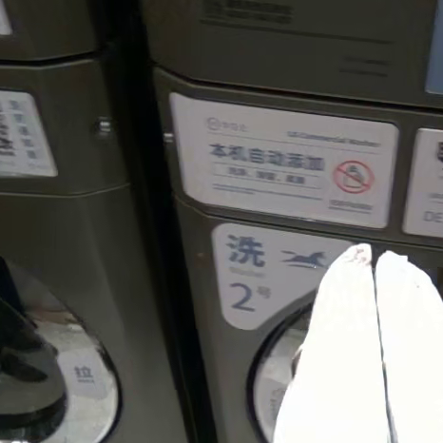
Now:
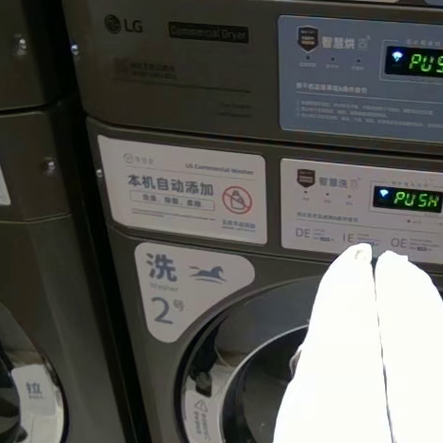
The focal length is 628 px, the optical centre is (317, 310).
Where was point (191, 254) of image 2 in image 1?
[286, 237]
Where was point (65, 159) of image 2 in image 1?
[120, 118]
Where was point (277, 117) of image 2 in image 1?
[422, 76]
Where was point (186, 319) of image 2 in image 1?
[272, 307]
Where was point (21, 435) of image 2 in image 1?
[68, 418]
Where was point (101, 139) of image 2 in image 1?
[176, 98]
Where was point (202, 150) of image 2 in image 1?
[313, 116]
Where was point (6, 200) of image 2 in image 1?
[50, 171]
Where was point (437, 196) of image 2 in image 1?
out of view
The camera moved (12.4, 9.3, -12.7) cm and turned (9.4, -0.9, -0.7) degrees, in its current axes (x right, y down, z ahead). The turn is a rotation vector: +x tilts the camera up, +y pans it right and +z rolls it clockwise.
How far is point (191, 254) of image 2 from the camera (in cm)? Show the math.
In image 1: (286, 237)
Lens distortion: small
Without the rotation = (286, 237) rotated by (-9.4, 0.9, 0.7) degrees = (296, 340)
Disparity in x = 296 - 191 = 105 px
Pixels from centre = 296 - 317 = -21 px
Depth = (focal length * move right - pixels from centre * move ahead) / disparity = (628 * 12.4 - (-21) * (-12.7)) / 105 = (7787.2 - 266.7) / 105 = 7520.5 / 105 = 71.6 cm
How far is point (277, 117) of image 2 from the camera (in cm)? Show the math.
In image 1: (422, 76)
Lens distortion: small
Without the rotation = (422, 76) rotated by (-9.4, 0.9, 0.7) degrees = (429, 188)
Disparity in x = 429 - 277 = 152 px
Pixels from centre = 429 - 317 = 112 px
Depth = (focal length * move right - pixels from centre * move ahead) / disparity = (628 * 12.4 - 112 * (-12.7)) / 152 = (7787.2 - (-1422.4)) / 152 = 9209.6 / 152 = 60.6 cm
